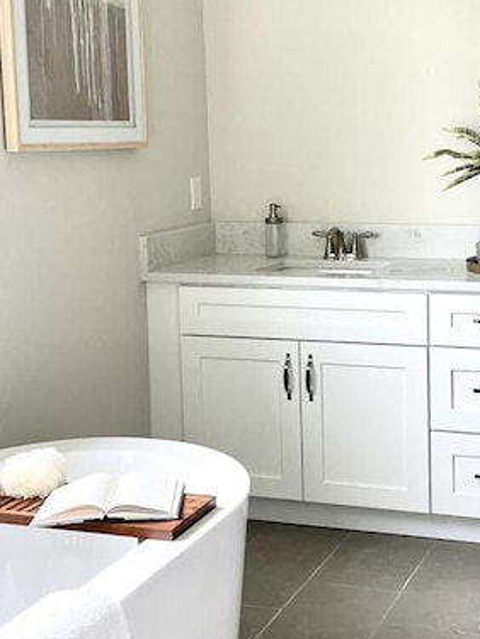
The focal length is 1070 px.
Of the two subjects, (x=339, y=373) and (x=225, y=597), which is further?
(x=339, y=373)

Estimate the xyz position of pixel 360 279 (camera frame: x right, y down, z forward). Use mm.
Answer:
(362, -121, 3199)

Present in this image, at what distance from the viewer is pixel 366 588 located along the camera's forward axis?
9.76 ft

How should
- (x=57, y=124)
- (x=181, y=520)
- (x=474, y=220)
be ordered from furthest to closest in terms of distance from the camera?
(x=474, y=220)
(x=57, y=124)
(x=181, y=520)

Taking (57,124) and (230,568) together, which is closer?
(230,568)

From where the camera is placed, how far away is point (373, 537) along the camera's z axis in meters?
3.35

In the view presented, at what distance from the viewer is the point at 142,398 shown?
11.6ft

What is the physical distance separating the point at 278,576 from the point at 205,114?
5.48 ft

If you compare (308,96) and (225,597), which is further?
(308,96)

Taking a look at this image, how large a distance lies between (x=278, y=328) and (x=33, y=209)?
83 cm

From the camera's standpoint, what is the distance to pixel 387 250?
11.9ft

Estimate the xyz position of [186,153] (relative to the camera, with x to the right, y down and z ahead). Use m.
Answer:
(-0.18, -0.58, 3.73)

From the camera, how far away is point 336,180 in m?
3.70

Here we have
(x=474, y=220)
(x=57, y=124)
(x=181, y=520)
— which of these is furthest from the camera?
(x=474, y=220)

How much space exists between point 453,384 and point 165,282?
98 cm

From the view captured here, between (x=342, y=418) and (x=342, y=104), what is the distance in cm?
111

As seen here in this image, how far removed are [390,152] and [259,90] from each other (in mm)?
535

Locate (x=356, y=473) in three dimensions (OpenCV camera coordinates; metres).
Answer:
(0.36, 0.47, 3.29)

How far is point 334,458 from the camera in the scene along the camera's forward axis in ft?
10.8

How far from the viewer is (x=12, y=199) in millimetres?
2859

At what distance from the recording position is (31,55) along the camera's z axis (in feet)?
9.32

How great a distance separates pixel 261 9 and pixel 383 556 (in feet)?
6.27

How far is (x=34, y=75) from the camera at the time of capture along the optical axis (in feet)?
9.41
